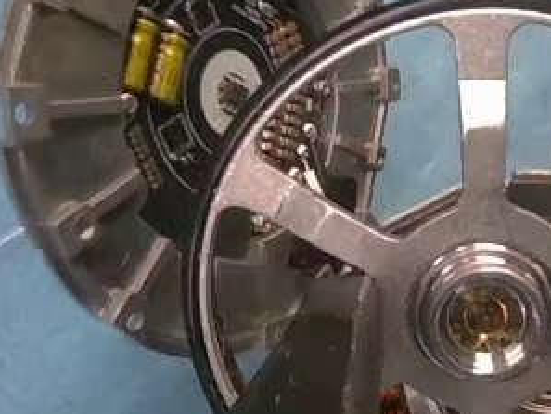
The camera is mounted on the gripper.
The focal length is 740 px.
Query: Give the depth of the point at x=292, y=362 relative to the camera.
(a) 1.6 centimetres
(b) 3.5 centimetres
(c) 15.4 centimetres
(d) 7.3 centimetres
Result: d
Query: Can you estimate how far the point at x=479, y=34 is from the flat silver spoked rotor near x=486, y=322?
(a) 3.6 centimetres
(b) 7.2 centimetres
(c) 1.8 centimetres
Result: a
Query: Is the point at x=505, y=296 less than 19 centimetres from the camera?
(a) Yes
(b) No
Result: a
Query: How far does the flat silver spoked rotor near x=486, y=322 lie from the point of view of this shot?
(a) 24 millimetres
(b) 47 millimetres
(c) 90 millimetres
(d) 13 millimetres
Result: c
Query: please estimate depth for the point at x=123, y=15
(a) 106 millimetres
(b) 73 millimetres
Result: a
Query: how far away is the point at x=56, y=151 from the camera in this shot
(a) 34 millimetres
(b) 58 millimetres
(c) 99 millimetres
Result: c
